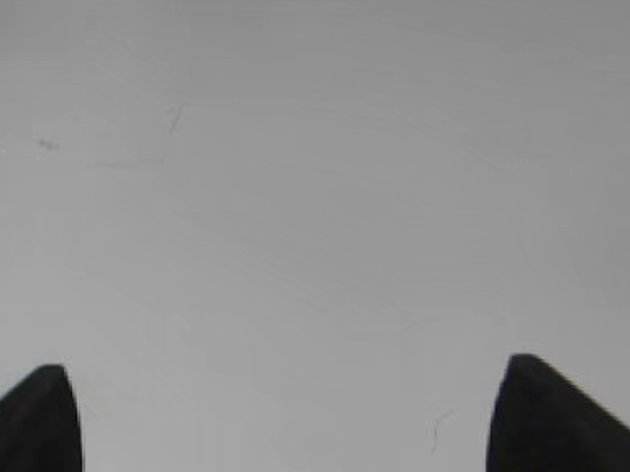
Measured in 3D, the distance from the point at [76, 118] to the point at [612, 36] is 34 cm.
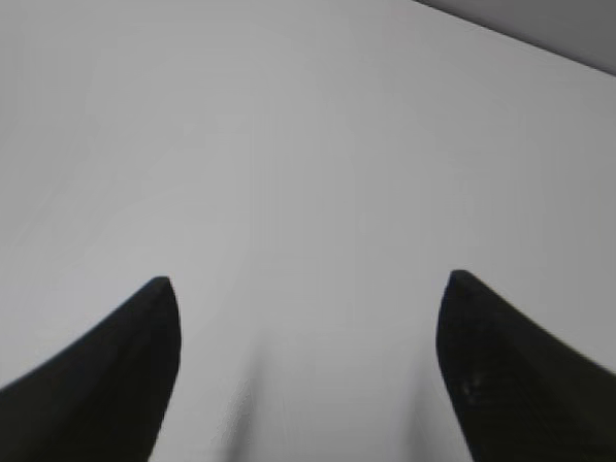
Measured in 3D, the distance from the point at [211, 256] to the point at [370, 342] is 8 cm.
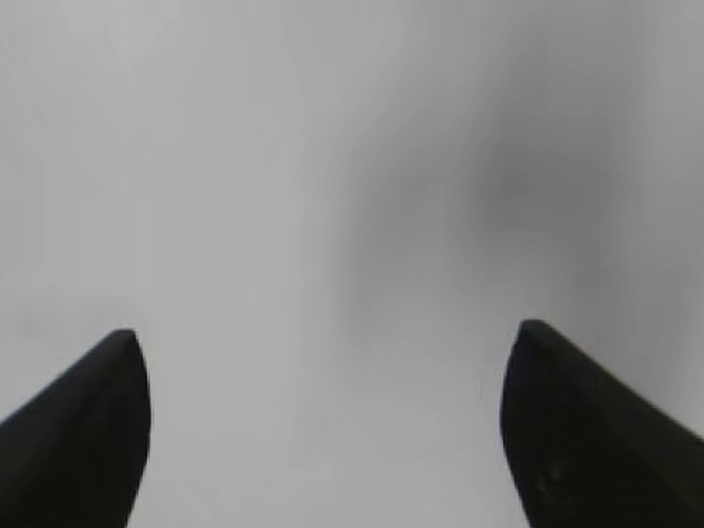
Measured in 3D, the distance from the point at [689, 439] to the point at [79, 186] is 24 cm.
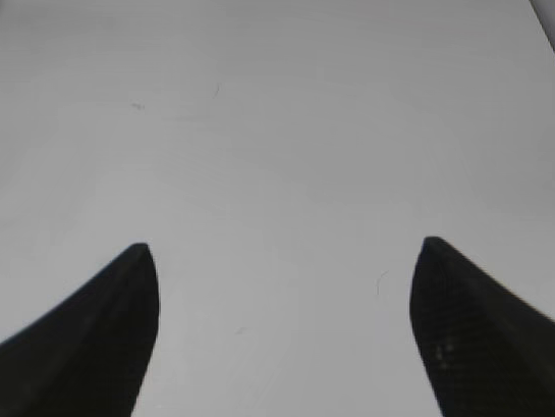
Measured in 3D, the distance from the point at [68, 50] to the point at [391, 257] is 36 cm.
